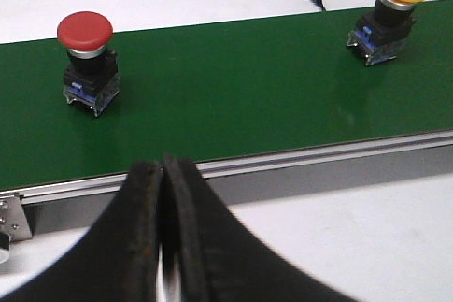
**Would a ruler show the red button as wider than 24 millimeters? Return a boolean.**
True

